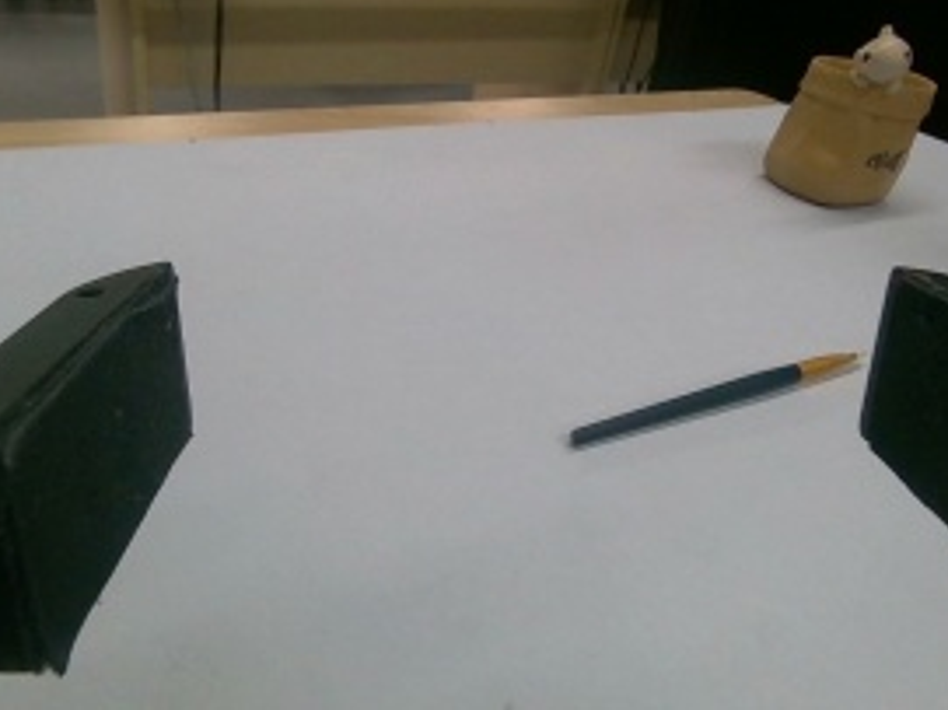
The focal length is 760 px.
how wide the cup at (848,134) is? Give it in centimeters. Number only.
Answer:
7.4
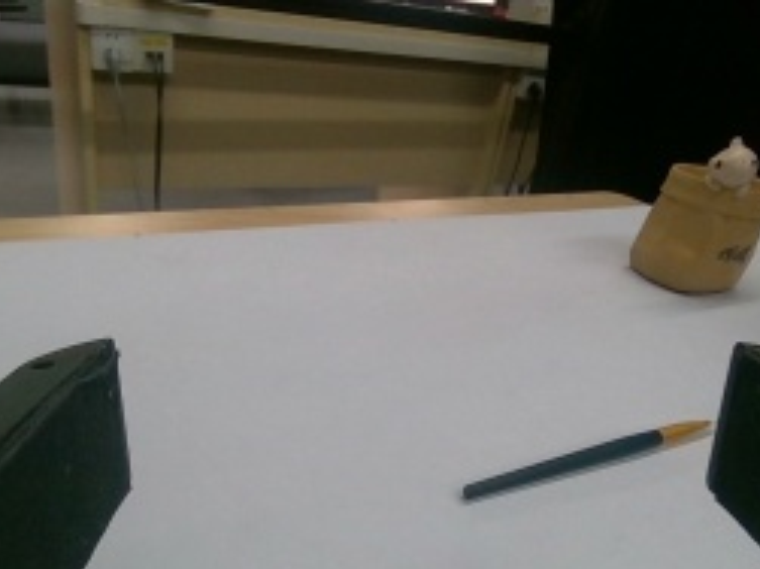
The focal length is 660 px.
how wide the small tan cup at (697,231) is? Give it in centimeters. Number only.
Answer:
7.2
